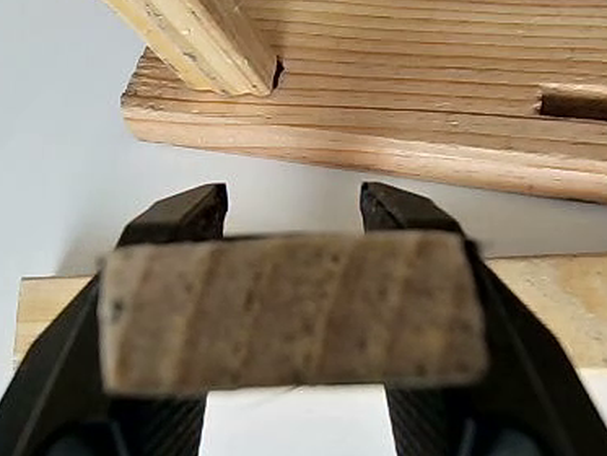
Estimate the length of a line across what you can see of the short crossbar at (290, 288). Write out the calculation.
Actual size: about 1.7 cm
Opposite edges: (288, 233), (295, 386)
Size in the image = sqrt((295 - 288)^2 + (386 - 233)^2) = 153 px
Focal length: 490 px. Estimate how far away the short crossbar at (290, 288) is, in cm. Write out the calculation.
Distance = focal length * actual size / size in the image = 490 * 1.7 / 153 = 5.4 cm
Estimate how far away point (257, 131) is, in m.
0.187
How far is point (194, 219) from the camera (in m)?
0.081
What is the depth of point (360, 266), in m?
0.059
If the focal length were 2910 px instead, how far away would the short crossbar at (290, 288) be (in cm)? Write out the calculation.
Distance = focal length * actual size / size in the image = 2910 * 1.7 / 153 = 32.3 cm
